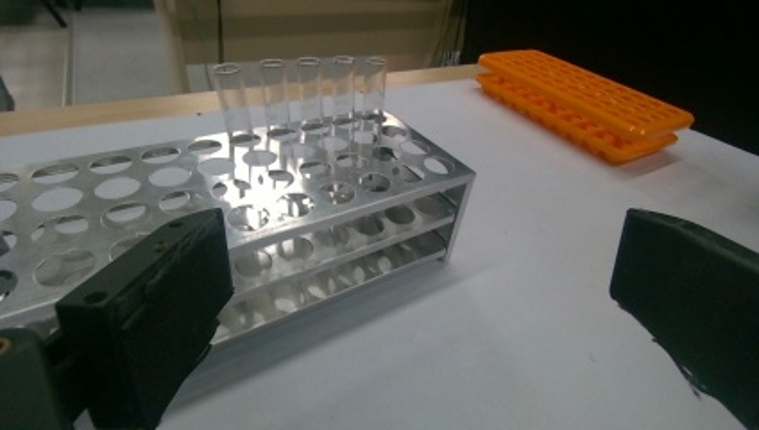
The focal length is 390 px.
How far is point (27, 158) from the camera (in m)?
0.30
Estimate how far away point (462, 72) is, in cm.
67.7
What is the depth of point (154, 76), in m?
2.18
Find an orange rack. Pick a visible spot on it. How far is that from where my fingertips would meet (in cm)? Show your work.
Where the fingertips would meet: pixel (414, 237), depth ≈ 11.2 cm
Orange rack: pixel (613, 120), depth ≈ 40.7 cm
Forward = object depth - fingertip depth = 40.7 - 11.2 = 29.5 cm
Right of the fingertips ≈ 23.8 cm
Down from the fingertips ≈ -10.5 cm
Straight-line distance = sqrt(forward^2 + right^2 + down^2) = sqrt(29.5^2 + 23.8^2 + (-10.5)^2) = 39.3 cm
